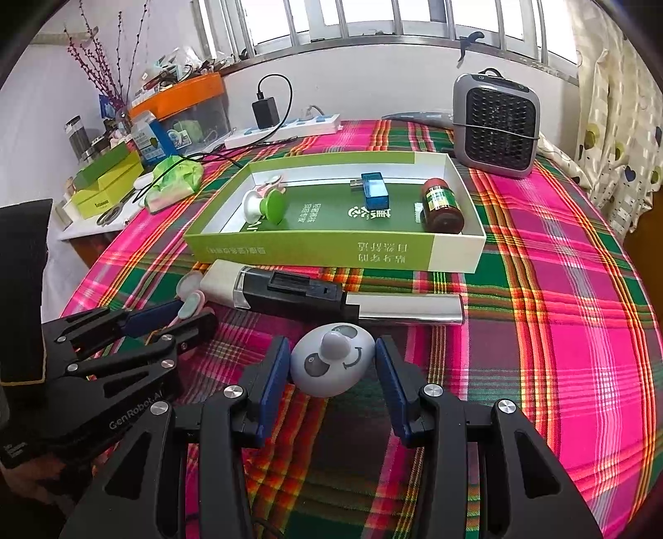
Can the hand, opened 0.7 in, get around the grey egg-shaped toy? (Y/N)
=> N
